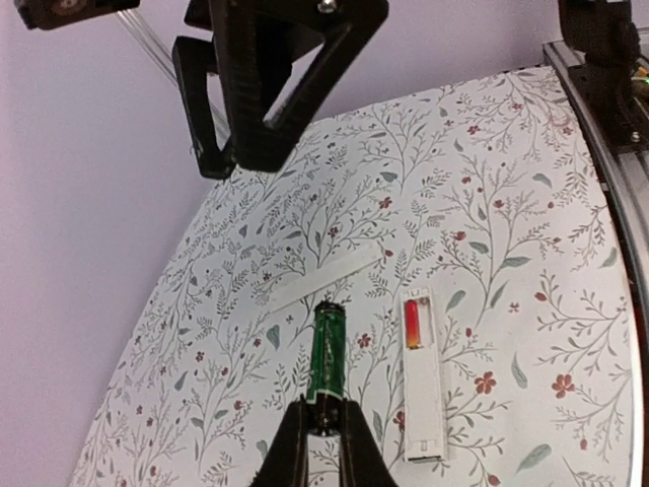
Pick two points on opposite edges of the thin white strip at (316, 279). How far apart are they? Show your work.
Actual span ≈ 15.0 cm
Edges: (270, 303), (380, 248)
Span in pixels = √((380 - 270)² + (303 - 248)²) = 123 px
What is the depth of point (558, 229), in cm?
27.5
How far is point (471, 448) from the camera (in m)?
0.209
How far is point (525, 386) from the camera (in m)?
0.216
